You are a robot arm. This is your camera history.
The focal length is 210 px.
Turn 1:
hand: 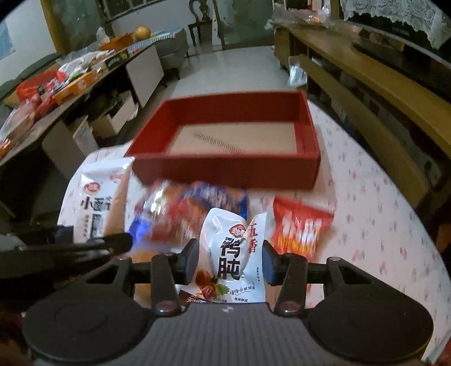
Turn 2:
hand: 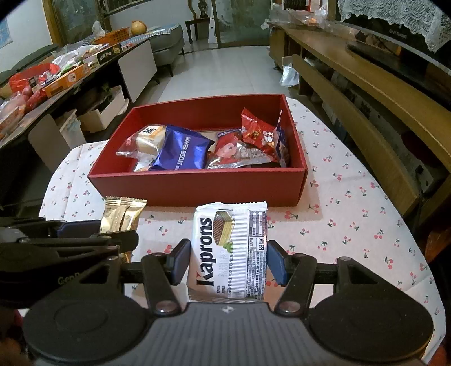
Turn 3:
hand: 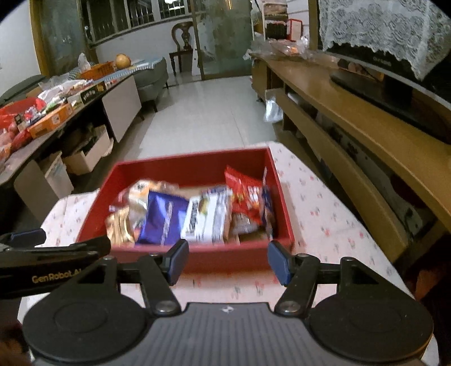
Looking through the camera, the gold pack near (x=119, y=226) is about 28.3cm away.
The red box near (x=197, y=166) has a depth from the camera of 36.6cm.
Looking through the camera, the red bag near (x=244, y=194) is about 30.3cm away.
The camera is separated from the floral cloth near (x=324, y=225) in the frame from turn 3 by 30.8cm.
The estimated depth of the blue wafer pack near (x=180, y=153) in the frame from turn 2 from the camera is 28.4cm.
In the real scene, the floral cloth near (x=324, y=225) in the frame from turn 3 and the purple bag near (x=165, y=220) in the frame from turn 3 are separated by 24.1cm, point to point.
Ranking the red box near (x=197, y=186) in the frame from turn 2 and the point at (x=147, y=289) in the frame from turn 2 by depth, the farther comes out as the red box near (x=197, y=186) in the frame from turn 2.
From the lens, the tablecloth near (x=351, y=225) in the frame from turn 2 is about 24.3cm away.
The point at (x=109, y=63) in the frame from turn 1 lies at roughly 66.4cm from the camera.
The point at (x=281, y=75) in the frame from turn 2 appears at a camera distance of 129.6cm.
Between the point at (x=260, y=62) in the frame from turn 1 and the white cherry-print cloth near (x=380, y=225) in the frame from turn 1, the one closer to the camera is the white cherry-print cloth near (x=380, y=225) in the frame from turn 1.
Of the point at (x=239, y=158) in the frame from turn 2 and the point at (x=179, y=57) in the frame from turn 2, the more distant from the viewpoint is the point at (x=179, y=57) in the frame from turn 2.
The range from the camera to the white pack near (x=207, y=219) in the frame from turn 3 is 25.7cm.
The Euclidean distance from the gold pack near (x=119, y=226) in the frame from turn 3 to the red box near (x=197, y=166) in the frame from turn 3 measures 16.7cm.
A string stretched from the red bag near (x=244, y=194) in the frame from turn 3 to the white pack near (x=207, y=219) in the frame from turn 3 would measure 7.4cm.
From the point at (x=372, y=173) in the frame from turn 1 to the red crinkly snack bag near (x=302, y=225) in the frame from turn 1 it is 18.2cm.
